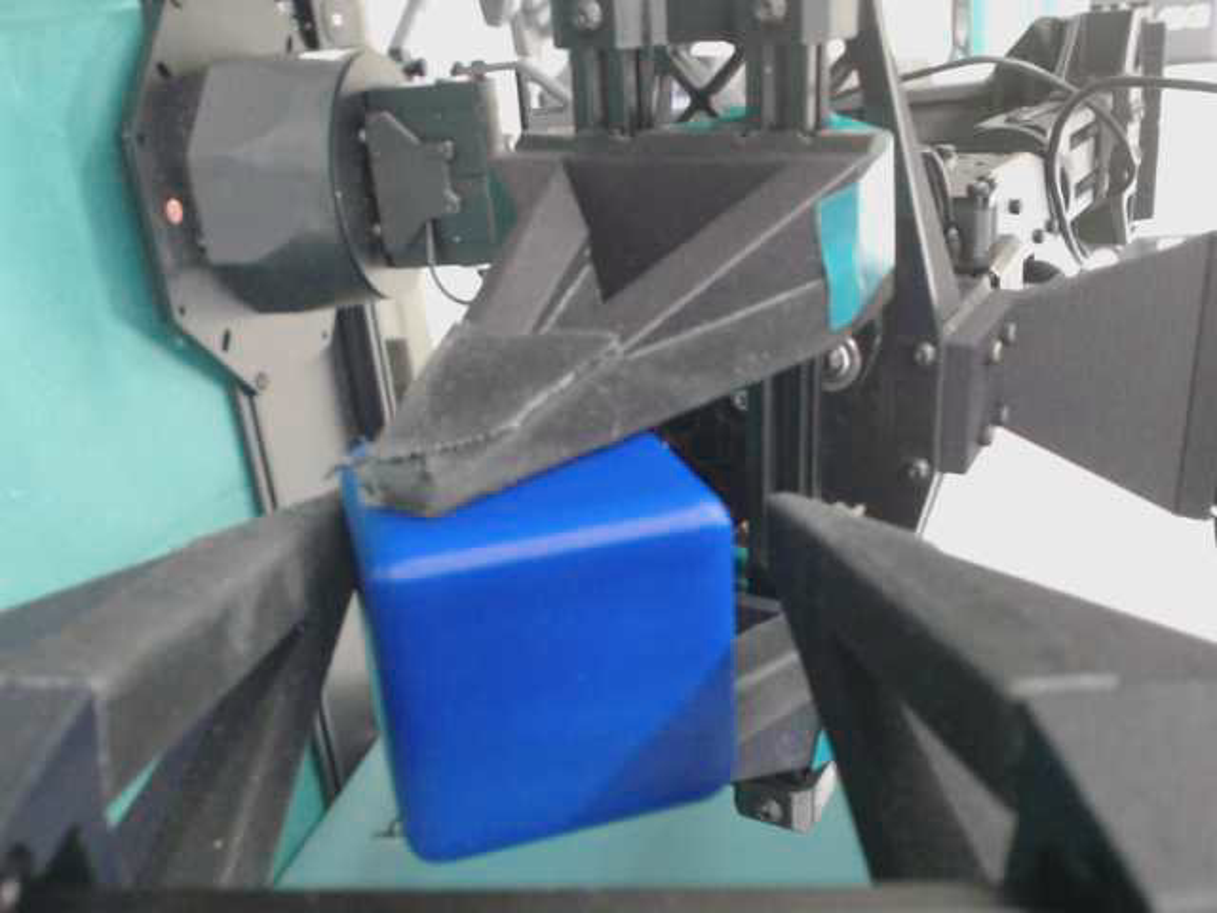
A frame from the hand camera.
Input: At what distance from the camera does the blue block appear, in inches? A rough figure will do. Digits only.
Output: 5
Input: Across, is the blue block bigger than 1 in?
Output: yes
